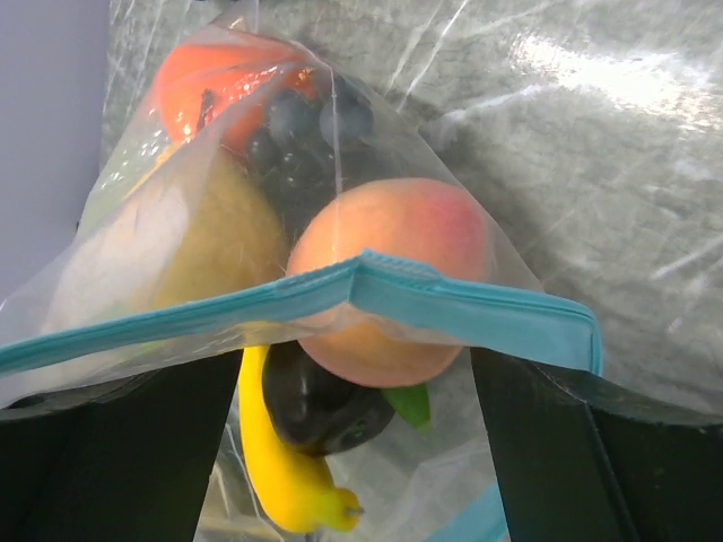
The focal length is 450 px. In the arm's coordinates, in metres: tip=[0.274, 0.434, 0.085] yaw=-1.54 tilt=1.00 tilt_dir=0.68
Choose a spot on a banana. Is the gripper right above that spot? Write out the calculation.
Banana: pixel (292, 482)
Where the gripper would land: (354, 323)
Offset right in the picture ≈ -0.034 m
Offset up in the picture ≈ -0.074 m
Picture right, in the arm's axes = (cos(yaw), sin(yaw)) = (cos(-1.54), sin(-1.54)) = (0.031, -1.000)
Picture up, in the arm's axes = (-sin(yaw), cos(yaw)) = (1.000, 0.031)
Move = offset right × picture right + offset up × picture up = -0.034 × (0.031, -1.000) + (-0.074) × (1.000, 0.031) = (-0.075, 0.032) m
New position = tip + move = (0.274, 0.434) + (-0.075, 0.032) = (0.199, 0.466) m
Distance to move = √((-0.075)² + 0.032²) = 0.082 m
Lined up (within 0.02 m)? 0.082 ≥ 0.02, so no
